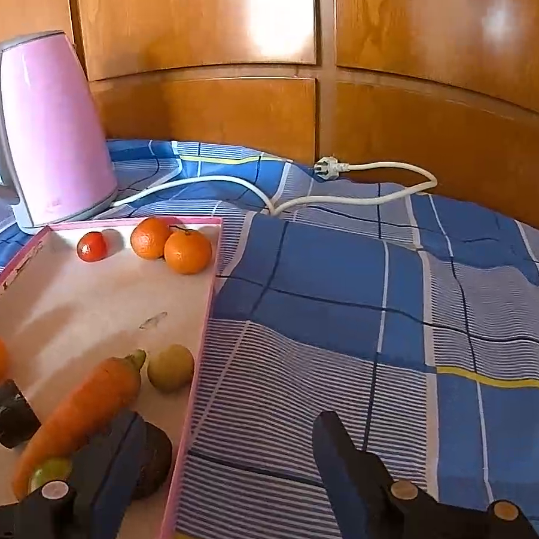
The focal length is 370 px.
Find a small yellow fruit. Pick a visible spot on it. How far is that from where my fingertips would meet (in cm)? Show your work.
Where the fingertips would meet: at (230, 420), depth ≈ 12.9 cm
Small yellow fruit: at (171, 367), depth ≈ 20.8 cm
Ahead = object depth - fingertip depth = 20.8 - 12.9 = 7.9 cm
Right of the fingertips ≈ -3.3 cm
Down from the fingertips ≈ -0.9 cm
Distance = √(ahead² + right² + down²) = √(7.9² + (-3.3)² + (-0.9)²) = 8.6 cm
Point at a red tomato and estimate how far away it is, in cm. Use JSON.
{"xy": [91, 249], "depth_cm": 32.4}
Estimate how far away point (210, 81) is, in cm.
43.8
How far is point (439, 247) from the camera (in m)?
0.334
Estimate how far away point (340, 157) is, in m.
0.457
